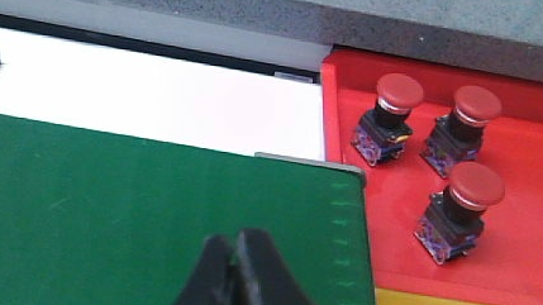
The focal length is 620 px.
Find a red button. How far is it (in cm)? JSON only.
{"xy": [477, 186], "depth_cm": 42.8}
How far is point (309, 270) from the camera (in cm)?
36.9
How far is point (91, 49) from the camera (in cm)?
58.8
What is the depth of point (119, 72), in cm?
57.3
